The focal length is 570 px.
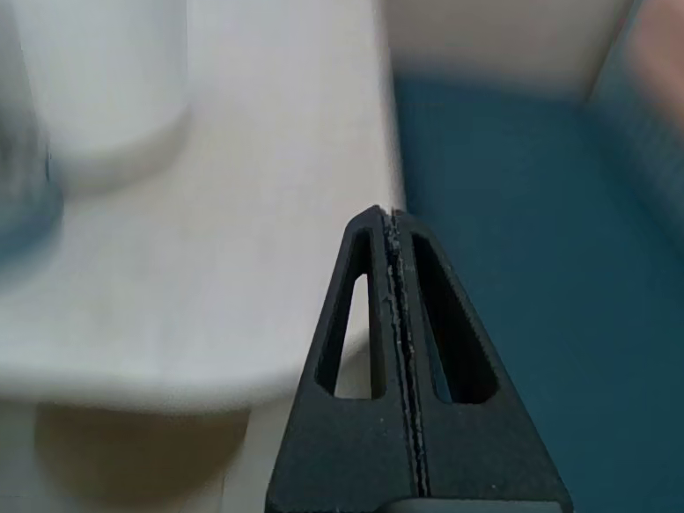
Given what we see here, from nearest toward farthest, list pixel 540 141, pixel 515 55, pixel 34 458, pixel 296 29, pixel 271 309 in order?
pixel 271 309 → pixel 296 29 → pixel 34 458 → pixel 540 141 → pixel 515 55

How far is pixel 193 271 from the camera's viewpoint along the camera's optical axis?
392 millimetres

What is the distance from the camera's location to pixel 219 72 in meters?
0.610

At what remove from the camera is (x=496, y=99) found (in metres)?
1.344

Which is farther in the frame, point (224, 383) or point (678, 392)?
point (678, 392)

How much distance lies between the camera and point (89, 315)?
350mm

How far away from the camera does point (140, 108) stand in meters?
0.422

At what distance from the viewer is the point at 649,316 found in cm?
87.5

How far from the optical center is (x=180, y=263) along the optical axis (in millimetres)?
396

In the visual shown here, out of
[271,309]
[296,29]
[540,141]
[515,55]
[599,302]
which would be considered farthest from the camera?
[515,55]

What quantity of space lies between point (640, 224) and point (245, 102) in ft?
2.670

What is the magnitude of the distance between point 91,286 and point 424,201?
0.732m

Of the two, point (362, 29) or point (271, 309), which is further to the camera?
point (362, 29)

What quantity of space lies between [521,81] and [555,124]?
0.686 ft

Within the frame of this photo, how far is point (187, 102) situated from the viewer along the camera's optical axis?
0.474 meters

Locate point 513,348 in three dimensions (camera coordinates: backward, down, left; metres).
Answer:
(-0.794, 0.129, -0.240)

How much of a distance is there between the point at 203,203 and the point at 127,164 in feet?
0.223

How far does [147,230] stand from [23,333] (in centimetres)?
11.4

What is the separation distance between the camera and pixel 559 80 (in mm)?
1453

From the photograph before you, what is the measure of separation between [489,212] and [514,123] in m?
0.360

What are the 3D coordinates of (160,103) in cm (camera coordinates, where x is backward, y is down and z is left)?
(-43.4, -11.9, 14.1)

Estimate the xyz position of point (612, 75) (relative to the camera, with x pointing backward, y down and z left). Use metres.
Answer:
(-1.313, -0.422, -0.628)

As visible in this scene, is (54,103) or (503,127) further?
(503,127)
